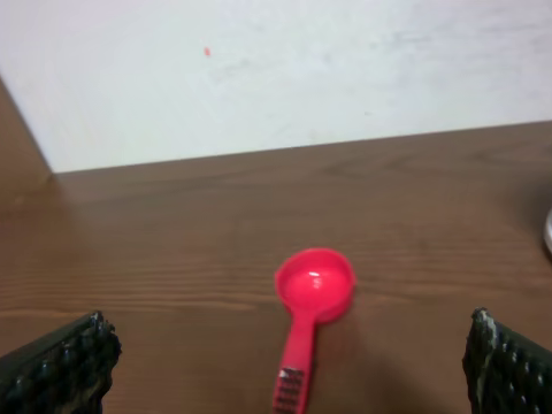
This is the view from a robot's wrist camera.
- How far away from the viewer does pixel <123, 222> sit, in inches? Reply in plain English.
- Along the camera's viewing axis, pixel <123, 222> is 19.7 inches out.
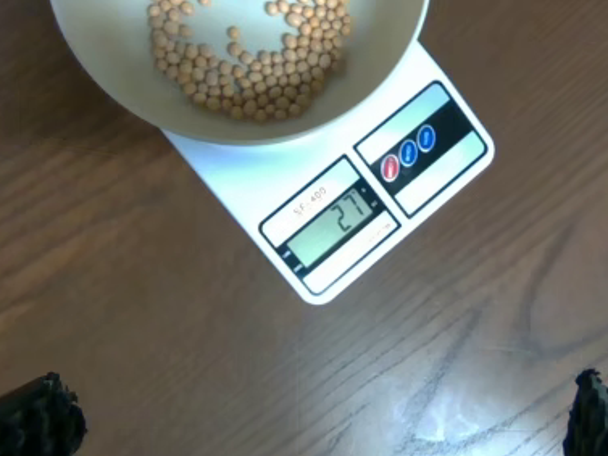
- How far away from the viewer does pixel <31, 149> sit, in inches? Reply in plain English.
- Along the camera's viewing axis, pixel <31, 149> is 12.7 inches out.
